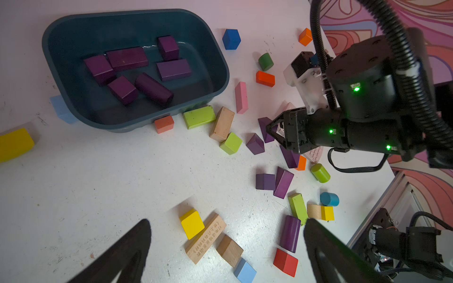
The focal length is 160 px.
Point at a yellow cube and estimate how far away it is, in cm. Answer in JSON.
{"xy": [191, 220], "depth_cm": 24.9}
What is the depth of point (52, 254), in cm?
20.5
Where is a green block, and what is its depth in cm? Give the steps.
Pixel: (200, 116)
Opposite edges: (185, 121), (214, 112)
Size in the image = sqrt((214 - 185)**2 + (121 - 112)**2) = 30 px
Physical size ~ 6.0 cm
Distance = focal length * physical size / size in the image = 160 * 6.0 / 30 = 32.0 cm
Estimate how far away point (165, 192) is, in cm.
27.0
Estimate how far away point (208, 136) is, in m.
0.321
